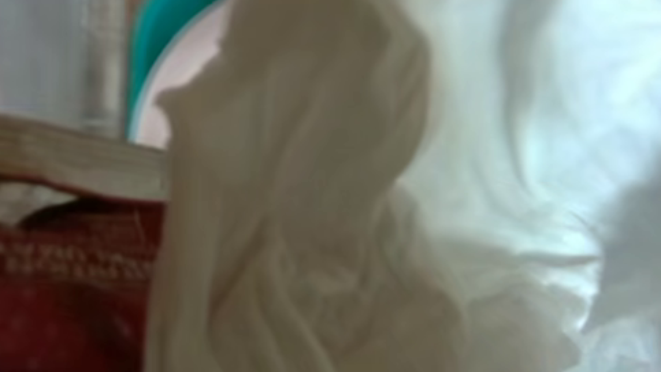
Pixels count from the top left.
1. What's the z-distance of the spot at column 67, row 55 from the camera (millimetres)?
The distance from the camera to the spot at column 67, row 55 comes out to 204 millimetres.
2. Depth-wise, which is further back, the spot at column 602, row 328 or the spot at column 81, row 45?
For the spot at column 602, row 328 versus the spot at column 81, row 45, the deeper object is the spot at column 602, row 328.
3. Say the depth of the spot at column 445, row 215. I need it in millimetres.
The camera sees the spot at column 445, row 215 at a depth of 220 millimetres.
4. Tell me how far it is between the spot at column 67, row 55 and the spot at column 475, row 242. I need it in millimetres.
The vector from the spot at column 67, row 55 to the spot at column 475, row 242 has a length of 222 millimetres.
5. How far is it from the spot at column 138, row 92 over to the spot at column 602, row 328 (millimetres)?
Measured point to point, the spot at column 138, row 92 and the spot at column 602, row 328 are 273 millimetres apart.
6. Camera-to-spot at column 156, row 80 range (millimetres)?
By my estimate, the spot at column 156, row 80 is 199 millimetres from the camera.
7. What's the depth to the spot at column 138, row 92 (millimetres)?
The range from the camera to the spot at column 138, row 92 is 207 millimetres.
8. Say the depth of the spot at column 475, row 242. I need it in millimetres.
The spot at column 475, row 242 appears at a camera distance of 231 millimetres.
